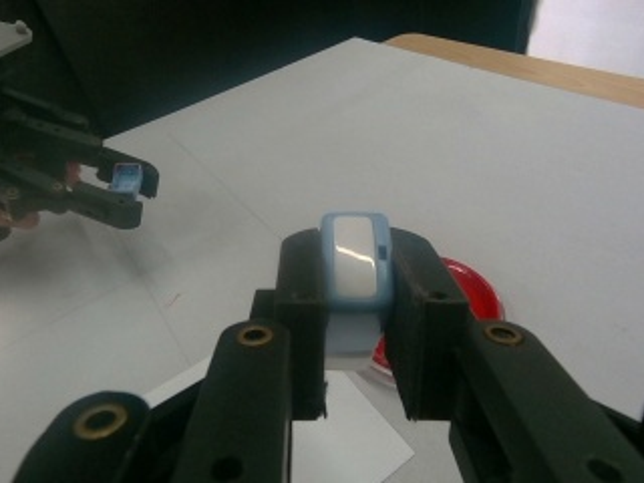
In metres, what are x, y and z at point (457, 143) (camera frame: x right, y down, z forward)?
(0.111, -0.080, 0.360)

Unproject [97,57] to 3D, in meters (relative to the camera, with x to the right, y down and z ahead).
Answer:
(-0.530, -0.435, 1.015)

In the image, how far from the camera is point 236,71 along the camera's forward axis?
3.796 ft

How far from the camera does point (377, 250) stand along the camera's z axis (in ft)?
0.300

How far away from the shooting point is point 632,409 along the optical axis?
0.185 metres

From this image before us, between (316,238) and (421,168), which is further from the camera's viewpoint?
(421,168)

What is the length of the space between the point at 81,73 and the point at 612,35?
158.3 cm

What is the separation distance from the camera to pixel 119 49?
40.10 inches

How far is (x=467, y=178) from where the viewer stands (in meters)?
0.324

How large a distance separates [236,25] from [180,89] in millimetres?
217

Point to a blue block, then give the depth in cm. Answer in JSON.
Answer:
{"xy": [355, 272], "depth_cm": 8.9}

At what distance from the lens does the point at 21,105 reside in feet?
0.891

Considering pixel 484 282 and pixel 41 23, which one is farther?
pixel 41 23

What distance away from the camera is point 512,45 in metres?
1.415

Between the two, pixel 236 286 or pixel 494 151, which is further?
pixel 494 151

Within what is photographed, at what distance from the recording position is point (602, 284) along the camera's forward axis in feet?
0.771

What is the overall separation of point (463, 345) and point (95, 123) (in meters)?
1.237

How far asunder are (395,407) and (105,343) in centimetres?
17.3
